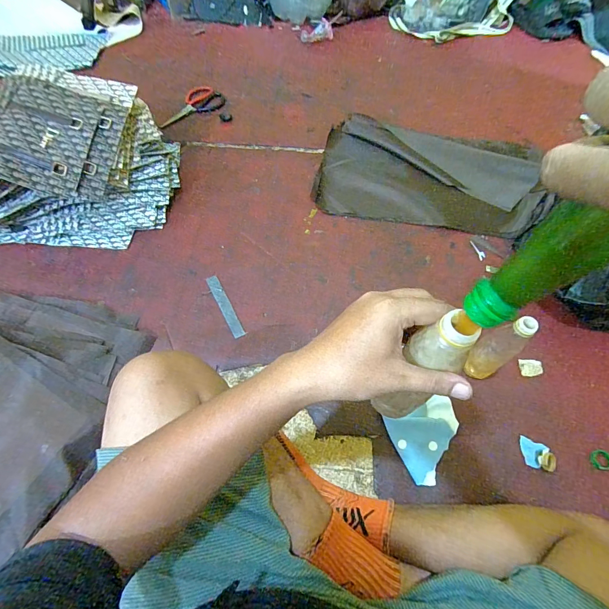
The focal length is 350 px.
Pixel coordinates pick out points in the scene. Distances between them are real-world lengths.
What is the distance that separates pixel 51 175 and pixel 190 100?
56.5cm

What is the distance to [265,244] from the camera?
833 mm

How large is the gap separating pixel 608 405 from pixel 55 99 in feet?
4.251

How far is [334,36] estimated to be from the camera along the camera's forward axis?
4.459ft

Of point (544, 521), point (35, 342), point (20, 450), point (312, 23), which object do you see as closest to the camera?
point (544, 521)

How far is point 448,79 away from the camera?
1.120 meters

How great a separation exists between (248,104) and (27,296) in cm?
85.9

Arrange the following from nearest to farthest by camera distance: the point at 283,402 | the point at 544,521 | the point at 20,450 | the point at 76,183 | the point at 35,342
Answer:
the point at 283,402, the point at 544,521, the point at 20,450, the point at 35,342, the point at 76,183

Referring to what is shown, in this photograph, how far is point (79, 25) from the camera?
57.31 inches

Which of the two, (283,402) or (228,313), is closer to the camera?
(283,402)

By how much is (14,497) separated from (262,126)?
106.5 cm

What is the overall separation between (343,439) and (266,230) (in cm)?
51.3

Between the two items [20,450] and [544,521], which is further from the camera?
[20,450]

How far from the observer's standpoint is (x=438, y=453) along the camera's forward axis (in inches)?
23.95

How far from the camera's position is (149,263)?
0.807 m

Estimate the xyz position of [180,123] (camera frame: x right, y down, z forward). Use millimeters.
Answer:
(-374, -546, 1044)

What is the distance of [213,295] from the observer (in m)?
0.752

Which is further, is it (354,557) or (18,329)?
(18,329)

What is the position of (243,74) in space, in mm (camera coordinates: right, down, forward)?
(-223, -838, 1262)

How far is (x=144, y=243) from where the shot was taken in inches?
33.12

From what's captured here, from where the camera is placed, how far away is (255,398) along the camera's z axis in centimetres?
27.0

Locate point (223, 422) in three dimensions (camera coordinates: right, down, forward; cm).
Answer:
(-6.4, 9.3, 27.2)

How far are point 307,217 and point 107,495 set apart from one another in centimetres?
72.9
